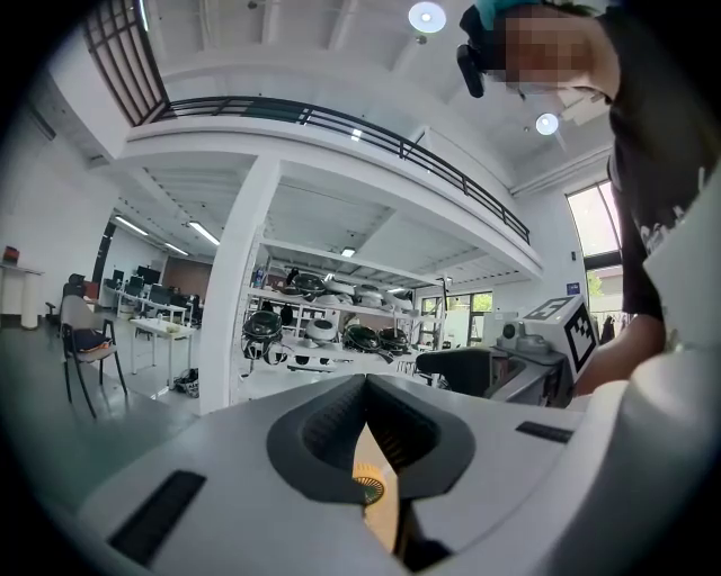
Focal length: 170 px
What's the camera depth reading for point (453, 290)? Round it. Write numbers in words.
five hundred thirty-nine centimetres
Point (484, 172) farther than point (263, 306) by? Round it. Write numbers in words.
one hundred forty-five centimetres
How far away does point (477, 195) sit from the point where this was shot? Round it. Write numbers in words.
two hundred fifty-one centimetres
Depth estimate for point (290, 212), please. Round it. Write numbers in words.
two hundred fifty-five centimetres
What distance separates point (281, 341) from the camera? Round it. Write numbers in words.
one hundred thirty-nine centimetres
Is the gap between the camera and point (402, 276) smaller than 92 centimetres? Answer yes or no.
no
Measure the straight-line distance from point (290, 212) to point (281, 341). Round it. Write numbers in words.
two hundred fourteen centimetres
